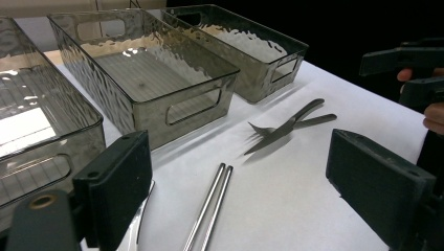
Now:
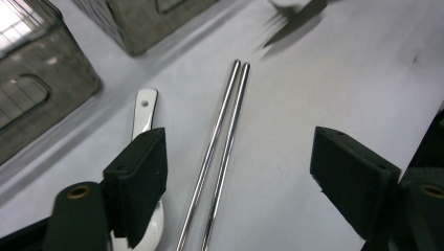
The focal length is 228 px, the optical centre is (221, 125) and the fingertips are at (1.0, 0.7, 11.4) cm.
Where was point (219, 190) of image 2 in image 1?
out of view
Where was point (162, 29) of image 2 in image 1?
[166, 137]
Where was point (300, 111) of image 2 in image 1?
[275, 208]
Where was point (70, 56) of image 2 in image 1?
[96, 147]
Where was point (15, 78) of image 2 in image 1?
[53, 156]
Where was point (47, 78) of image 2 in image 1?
[75, 159]
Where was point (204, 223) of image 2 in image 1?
out of view
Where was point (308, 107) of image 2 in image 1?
[282, 205]
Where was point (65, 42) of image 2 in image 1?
[97, 136]
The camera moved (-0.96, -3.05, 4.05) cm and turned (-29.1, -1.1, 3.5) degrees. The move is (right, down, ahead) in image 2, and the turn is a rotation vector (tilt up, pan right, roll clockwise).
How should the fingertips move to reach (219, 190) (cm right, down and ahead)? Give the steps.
Match in image 1: out of view, so can't triangulate
Depth: about 18.1 cm
Right of the camera = (x - centre x) * depth / focal length = (219 - 221) * 18.1 / 228 = -0.2 cm
Down from the camera = (y - centre y) * depth / focal length = (190 - 125) * 18.1 / 228 = 5.2 cm
Offset = (right, down, depth) - fingertips = (-0.2, 5.2, 18.1) - (1.0, 0.7, 11.4) = (-1.2, 4.5, 6.7) cm
Would closing now pinch that exact spot? no
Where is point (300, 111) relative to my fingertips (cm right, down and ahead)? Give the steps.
Match in image 1: (275, 208)
Lens distortion: small
Without the rotation = (275, 208) rotated by (29.1, 1.1, -3.5) degrees = (278, 85)
Shift in y = 85 - 111 = -26 px
Pixels from centre = 85 - 125 = -40 px
Depth = (focal length * move down - pixels from centre * move ahead) / shift = (228 * (-3.05) - (-40) * 4.05) / (-26) = (-695.4 - (-162)) / (-26) = -533.4 / (-26) = 20.5 cm
Right of the camera = (x - centre x) * depth / focal length = (300 - 221) * 20.5 / 228 = 7.1 cm
Down from the camera = (y - centre y) * depth / focal length = (111 - 125) * 20.5 / 228 = -1.3 cm
Offset = (right, down, depth) - fingertips = (7.1, -1.3, 20.5) - (1.0, 0.7, 11.4) = (6.1, -2.0, 9.1) cm
Would closing now pinch that exact spot? no
